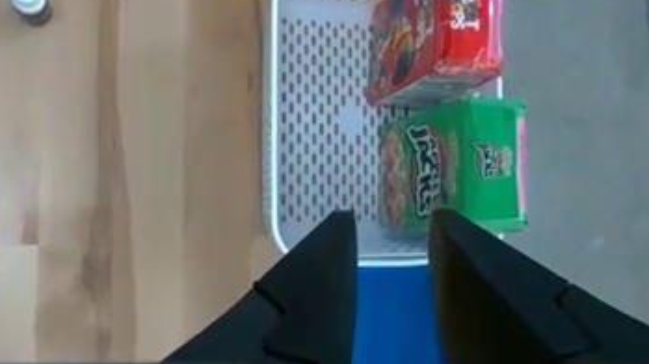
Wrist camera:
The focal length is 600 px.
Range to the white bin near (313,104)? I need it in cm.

43.3 cm.

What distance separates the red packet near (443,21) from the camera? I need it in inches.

13.0 in, roughly.

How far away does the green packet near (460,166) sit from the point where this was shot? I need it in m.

Close to 0.337 m.

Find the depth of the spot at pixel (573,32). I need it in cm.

The depth is 153.0 cm.

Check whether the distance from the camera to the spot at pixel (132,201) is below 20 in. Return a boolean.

true

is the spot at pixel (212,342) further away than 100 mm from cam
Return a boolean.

false

